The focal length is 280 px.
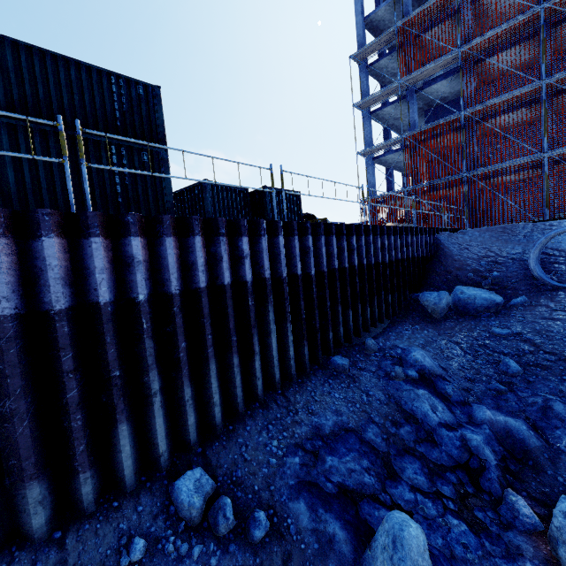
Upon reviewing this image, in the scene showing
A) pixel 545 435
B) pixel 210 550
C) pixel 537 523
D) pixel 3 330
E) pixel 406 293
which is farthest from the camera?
pixel 406 293

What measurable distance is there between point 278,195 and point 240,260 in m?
8.94

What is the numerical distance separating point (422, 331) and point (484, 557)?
5763 mm

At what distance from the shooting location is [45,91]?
7.46 meters

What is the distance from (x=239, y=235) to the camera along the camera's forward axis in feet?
18.1

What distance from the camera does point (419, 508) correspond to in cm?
453

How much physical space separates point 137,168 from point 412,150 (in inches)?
891

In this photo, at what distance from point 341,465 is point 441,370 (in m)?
3.94

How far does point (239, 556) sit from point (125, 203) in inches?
304

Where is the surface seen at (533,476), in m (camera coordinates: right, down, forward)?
(4.46, 3.44, 5.04)

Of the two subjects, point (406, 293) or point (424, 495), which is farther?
point (406, 293)

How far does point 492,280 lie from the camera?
1117 centimetres

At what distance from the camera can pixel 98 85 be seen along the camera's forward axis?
27.1 ft

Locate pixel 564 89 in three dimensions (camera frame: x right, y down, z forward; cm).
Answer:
(1540, -1056, 1547)

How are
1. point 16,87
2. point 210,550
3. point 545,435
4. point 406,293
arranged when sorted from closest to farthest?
point 210,550 → point 545,435 → point 16,87 → point 406,293

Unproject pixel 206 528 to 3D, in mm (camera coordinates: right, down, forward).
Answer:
(-1070, 3433, 3959)

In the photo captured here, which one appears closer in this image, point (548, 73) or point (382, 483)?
point (382, 483)

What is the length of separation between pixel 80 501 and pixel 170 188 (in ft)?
23.8

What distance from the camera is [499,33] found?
17094 mm

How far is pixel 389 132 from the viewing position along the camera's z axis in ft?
93.2

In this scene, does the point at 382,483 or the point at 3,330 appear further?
the point at 382,483

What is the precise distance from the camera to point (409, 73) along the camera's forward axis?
68.4ft

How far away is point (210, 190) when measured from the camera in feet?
37.7
